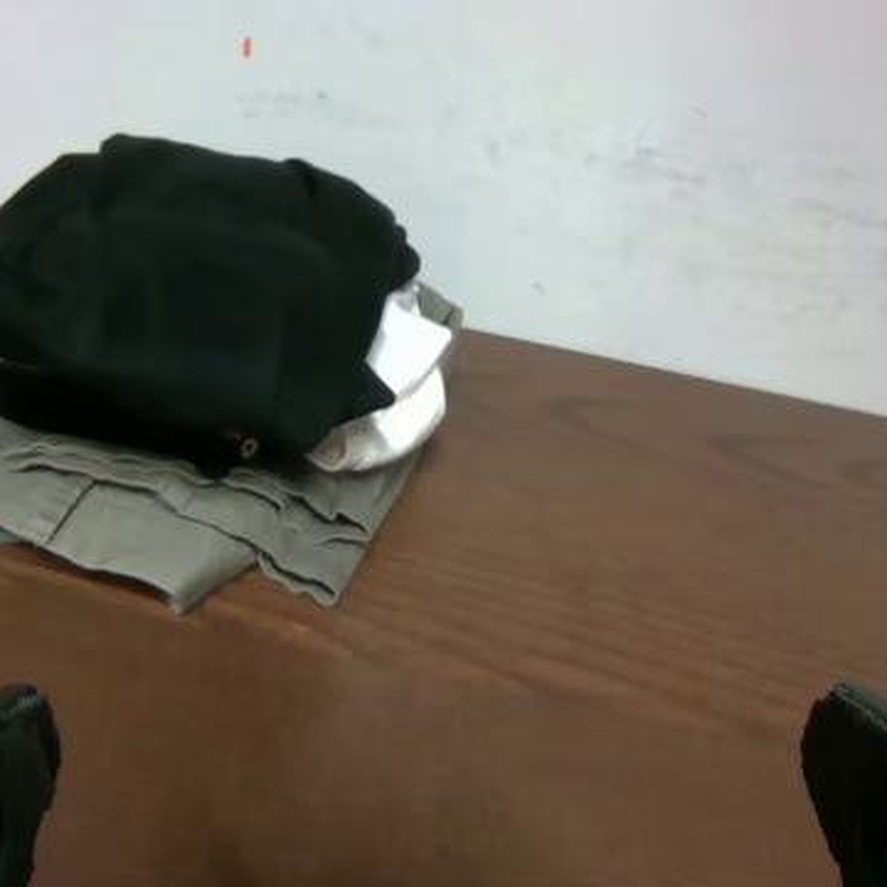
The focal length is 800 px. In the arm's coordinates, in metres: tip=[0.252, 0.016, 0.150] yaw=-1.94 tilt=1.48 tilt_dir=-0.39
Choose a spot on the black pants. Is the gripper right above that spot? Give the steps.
Black pants: pixel (188, 282)
Going straight down, the gripper lands: below the picture
Error right in the picture ≈ -0.087 m
Error up in the picture ≈ 0.226 m
Picture right, in the arm's axes = (cos(yaw), sin(yaw)) = (cos(-1.94), sin(-1.94)) = (-0.361, -0.933)
Picture up, in the arm's axes = (-sin(yaw), cos(yaw)) = (0.933, -0.361)
Move = error right × picture right + error up × picture up = -0.087 × (-0.361, -0.933) + 0.226 × (0.933, -0.361) = (0.242, 0.000) m
New position = tip + move = (0.252, 0.016) + (0.242, 0.000) = (0.494, 0.016) m
Distance to move = √(0.242² + 0.000²) = 0.242 m
Lined up (within 0.02 m)? 0.242 ≥ 0.02, so no
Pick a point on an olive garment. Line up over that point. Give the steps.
Olive garment: pixel (87, 494)
Going straight down, the gripper lands: below the picture
Error right in the picture ≈ -0.120 m
Error up in the picture ≈ 0.205 m
Picture right, in the arm's axes = (cos(yaw), sin(yaw)) = (cos(-1.94), sin(-1.94)) = (-0.361, -0.933)
Picture up, in the arm's axes = (-sin(yaw), cos(yaw)) = (0.933, -0.361)
Move = error right × picture right + error up × picture up = -0.120 × (-0.361, -0.933) + 0.205 × (0.933, -0.361) = (0.235, 0.038) m
New position = tip + move = (0.252, 0.016) + (0.235, 0.038) = (0.487, 0.054) m
Distance to move = √(0.235² + 0.038²) = 0.238 m
Lined up already (within 0.02 m)? 0.238 ≥ 0.02, so no
